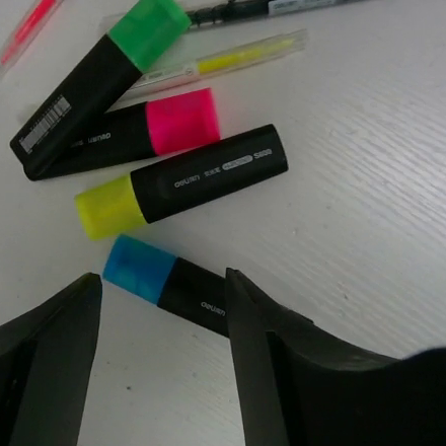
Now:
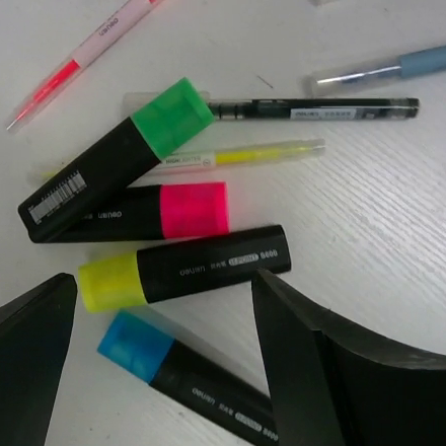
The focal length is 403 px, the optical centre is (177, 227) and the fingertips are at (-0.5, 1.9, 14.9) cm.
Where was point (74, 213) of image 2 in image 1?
[63, 138]
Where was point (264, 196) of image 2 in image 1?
[252, 97]
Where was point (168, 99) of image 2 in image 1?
[142, 9]
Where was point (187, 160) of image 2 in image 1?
[169, 73]
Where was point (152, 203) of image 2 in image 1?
[140, 121]
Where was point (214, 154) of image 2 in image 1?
[196, 62]
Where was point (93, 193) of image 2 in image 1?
[79, 115]
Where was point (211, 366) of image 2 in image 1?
[217, 280]
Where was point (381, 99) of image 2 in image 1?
out of view
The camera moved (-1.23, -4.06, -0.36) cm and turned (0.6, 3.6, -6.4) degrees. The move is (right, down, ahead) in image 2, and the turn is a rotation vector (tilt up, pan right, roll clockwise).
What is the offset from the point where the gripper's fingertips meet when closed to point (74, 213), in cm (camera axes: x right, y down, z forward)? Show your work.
In image 1: (63, 138)
Lens distortion: small
With the camera's turn undone = (63, 138) rotated by (-0.6, -3.6, 6.4) degrees = (46, 127)
Shift in y = 127 - 213 = -86 px
Pixels from centre = 127 - 227 = -100 px
Depth = (focal length × move down - pixels from centre × move ahead) / shift = (403 × (-4.06) - (-100) × (-0.36)) / (-86) = (-1636.18 - 36) / (-86) = -1672.18 / (-86) = 19.4 cm
Right of the camera = (x - centre x) × depth / focal length = (74 - 177) × 19.4 / 403 = -5.0 cm
Down from the camera = (y - centre y) × depth / focal length = (213 - 227) × 19.4 / 403 = -0.7 cm
Offset = (right, down, depth) - fingertips = (-5.0, -0.7, 19.4) - (-0.5, 1.9, 14.9) = (-4.5, -2.6, 4.5) cm
Would the fingertips close on that exact spot? no
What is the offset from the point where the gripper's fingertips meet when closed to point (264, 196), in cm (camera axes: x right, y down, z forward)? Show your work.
In image 1: (252, 97)
Lens distortion: small
With the camera's turn undone = (252, 97) rotated by (-0.6, -3.6, 6.4) degrees = (239, 111)
Shift in y = 111 - 196 = -85 px
Pixels from centre = 111 - 227 = -116 px
Depth = (focal length × move down - pixels from centre × move ahead) / shift = (403 × (-4.06) - (-116) × (-0.36)) / (-85) = (-1636.18 - 41.76) / (-85) = -1677.94 / (-85) = 19.7 cm
Right of the camera = (x - centre x) × depth / focal length = (264 - 177) × 19.7 / 403 = 4.3 cm
Down from the camera = (y - centre y) × depth / focal length = (196 - 227) × 19.7 / 403 = -1.5 cm
Offset = (right, down, depth) - fingertips = (4.3, -1.5, 19.7) - (-0.5, 1.9, 14.9) = (4.8, -3.4, 4.8) cm
Would the fingertips close on that exact spot? no
